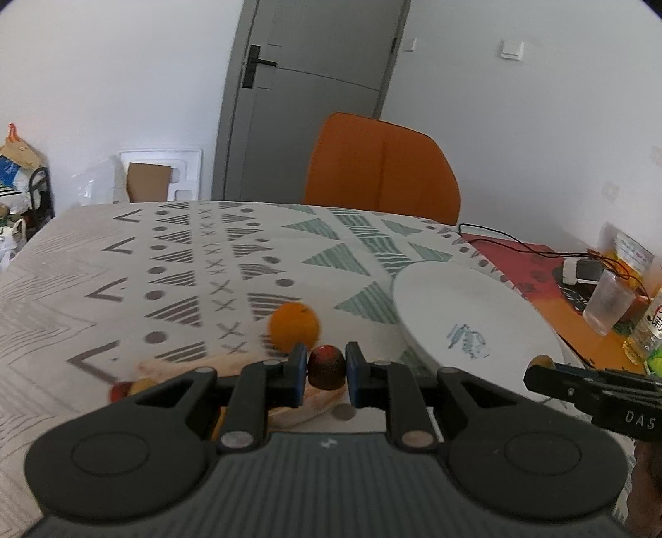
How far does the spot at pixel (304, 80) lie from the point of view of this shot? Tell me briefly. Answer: The distance between the lens and the spot at pixel (304, 80) is 138.2 cm.
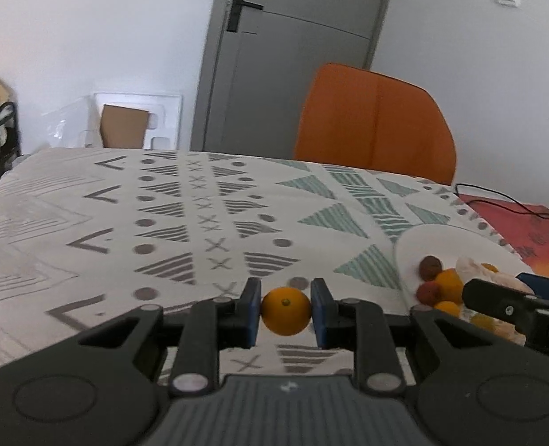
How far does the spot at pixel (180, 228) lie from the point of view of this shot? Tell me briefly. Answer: The distance between the lens and the spot at pixel (180, 228) is 30.7 cm.
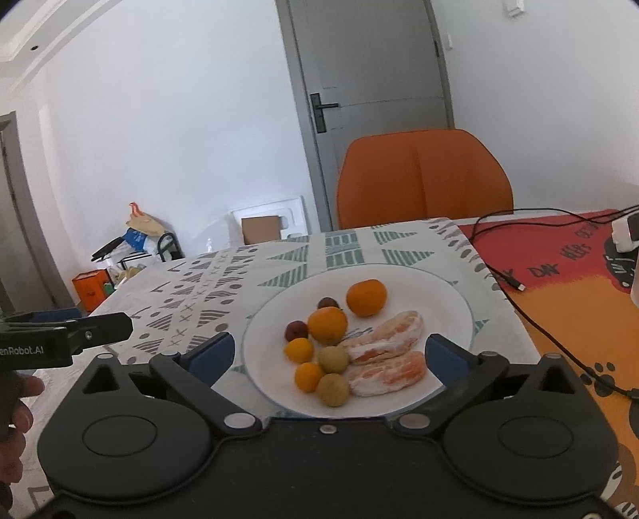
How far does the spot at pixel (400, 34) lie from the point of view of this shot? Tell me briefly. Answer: The distance between the lens and the spot at pixel (400, 34) is 129.8 cm.
